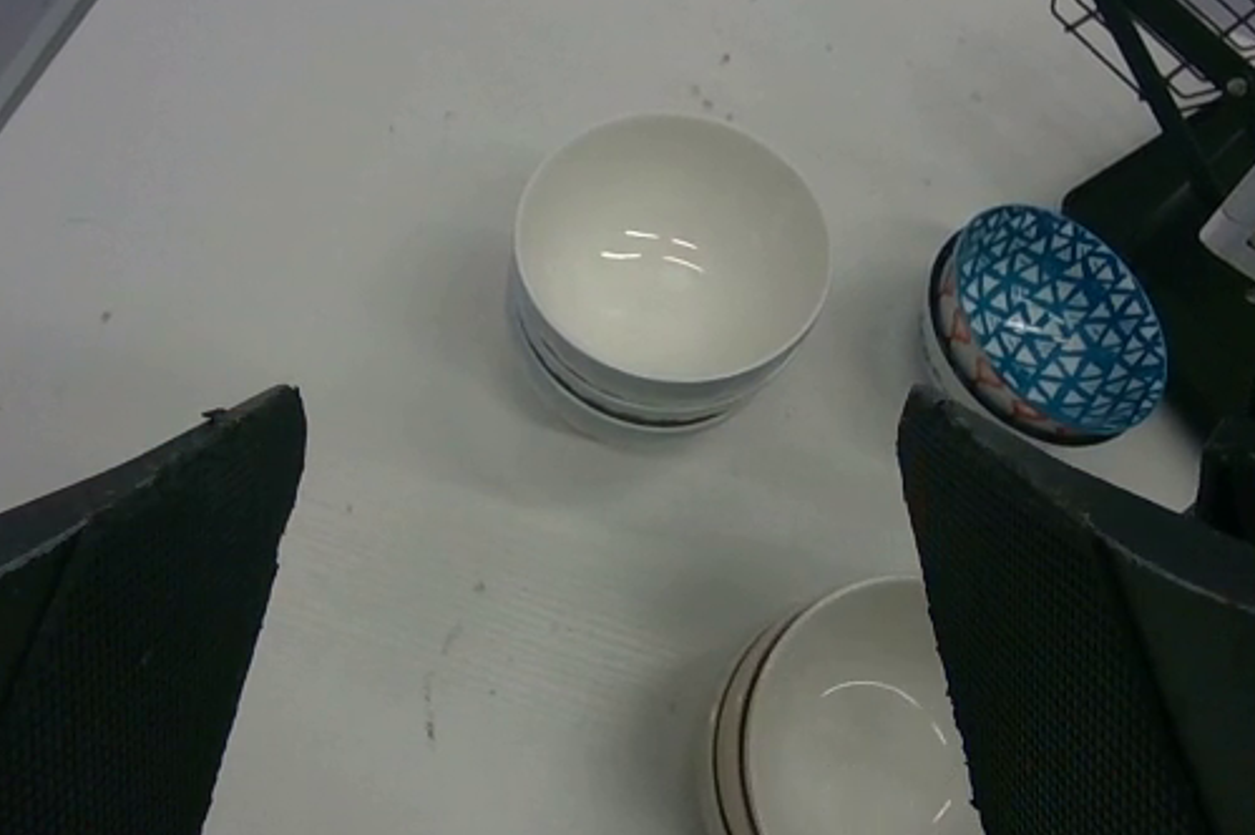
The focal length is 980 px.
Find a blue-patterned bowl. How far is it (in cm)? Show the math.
Location: (1057, 310)
Edge pixels: (1007, 207), (1113, 435)
Apparent span = √((1113 − 1007)² + (435 − 207)²) = 251 px
Actual span ≈ 11.7 cm
Distance = focal length × actual span / apparent span = 980 × 11.7 / 251 = 45.7 cm
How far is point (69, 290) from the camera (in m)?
0.407
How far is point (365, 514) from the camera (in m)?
0.396
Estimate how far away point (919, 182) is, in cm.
55.6
